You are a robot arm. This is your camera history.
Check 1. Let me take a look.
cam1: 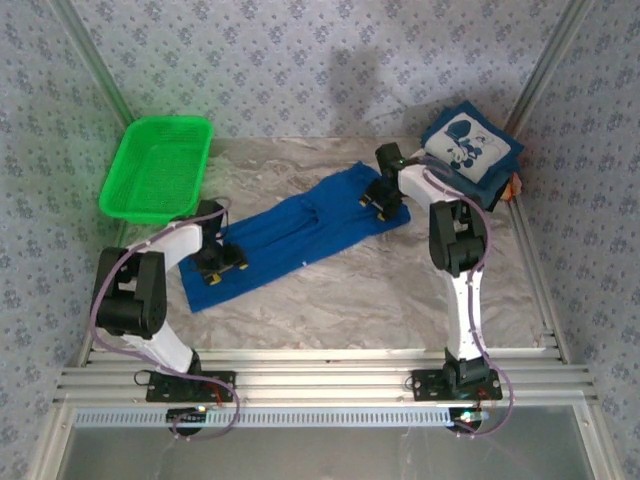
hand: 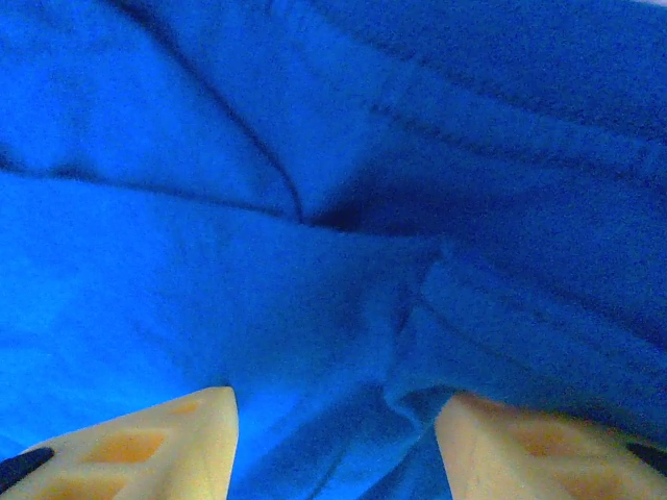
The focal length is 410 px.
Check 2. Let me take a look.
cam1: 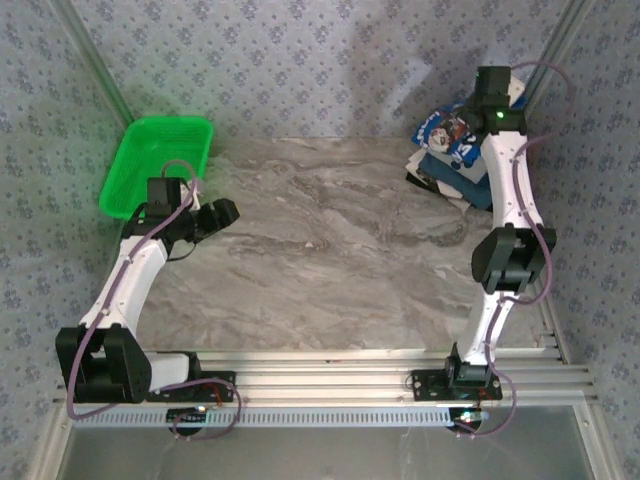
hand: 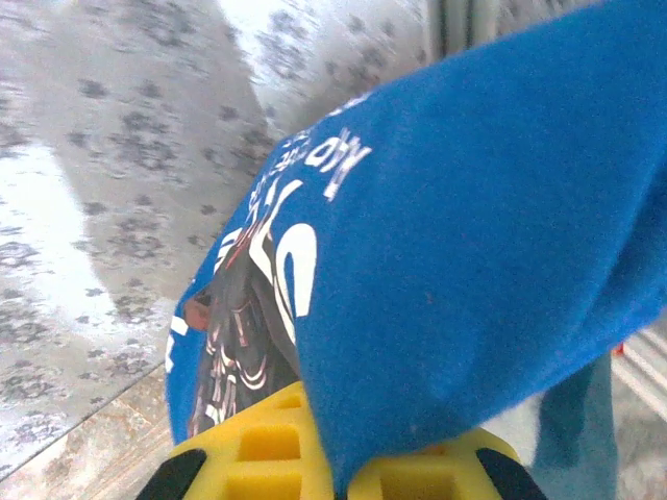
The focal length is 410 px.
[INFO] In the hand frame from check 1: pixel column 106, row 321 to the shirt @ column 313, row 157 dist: 8 centimetres.
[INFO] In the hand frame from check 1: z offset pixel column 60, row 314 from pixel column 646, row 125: 5 centimetres.
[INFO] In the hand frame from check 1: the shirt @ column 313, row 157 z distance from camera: 8 centimetres.
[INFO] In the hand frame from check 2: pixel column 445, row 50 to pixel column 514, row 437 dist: 31 centimetres.
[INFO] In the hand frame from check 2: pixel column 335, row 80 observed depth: 32 centimetres.
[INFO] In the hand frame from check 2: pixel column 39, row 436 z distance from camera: 42 centimetres.
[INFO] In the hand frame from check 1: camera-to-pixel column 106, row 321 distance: 11 centimetres.
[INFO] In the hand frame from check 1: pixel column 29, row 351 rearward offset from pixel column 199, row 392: 3 centimetres.
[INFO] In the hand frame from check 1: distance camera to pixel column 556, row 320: 7 centimetres.
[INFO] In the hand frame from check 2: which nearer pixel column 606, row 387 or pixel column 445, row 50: Pixel column 606, row 387.
